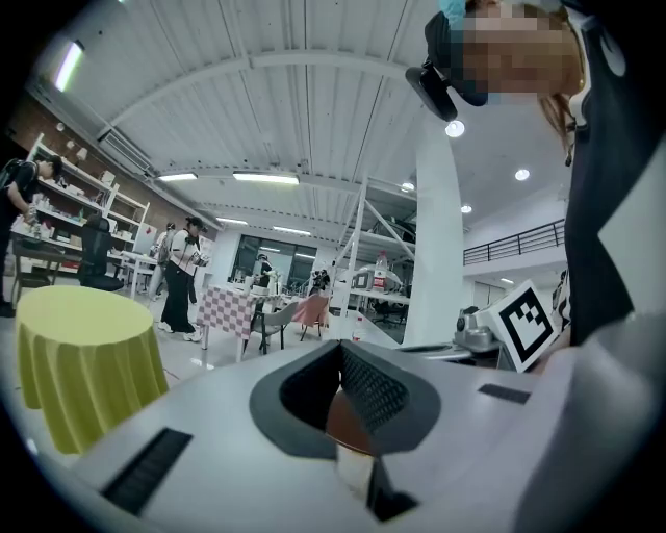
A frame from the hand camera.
What's nearer the camera in this picture, point (235, 295) or point (455, 270)?
Answer:
Point (455, 270)
So how far away from us is point (470, 332) in this picture? In meters, please.
Answer:
0.13 m
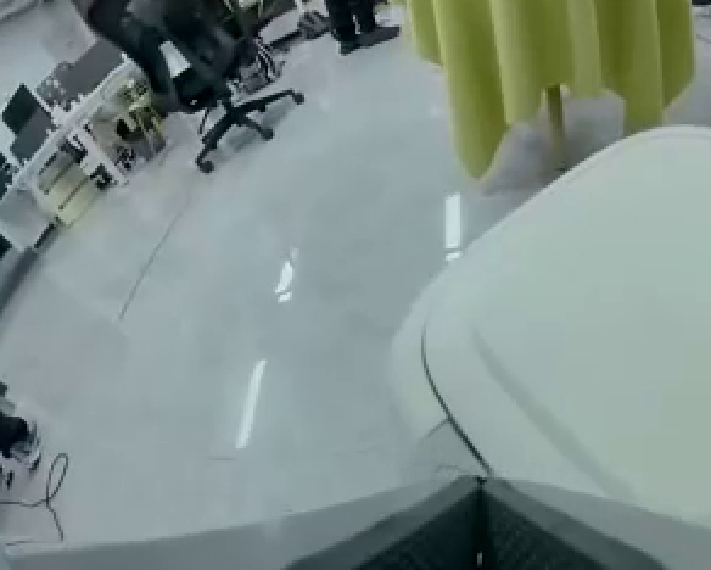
What's nearer the camera in this picture, point (200, 256) or point (208, 76)?
Answer:
Point (200, 256)
So how far away from us is point (161, 188) in this picture? In meters, please.
Answer:
2.34 m
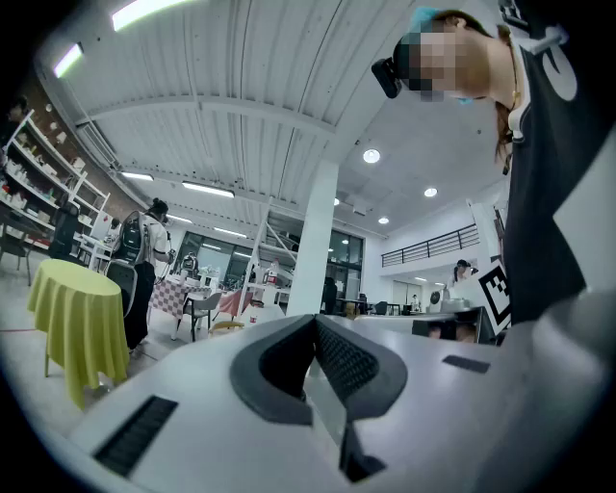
What's nearer the camera in this picture, point (234, 310) or point (319, 273)?
Answer:
Point (319, 273)
So how far away from us is point (342, 193) in this picture? In meters, please.
Answer:
5.84 m
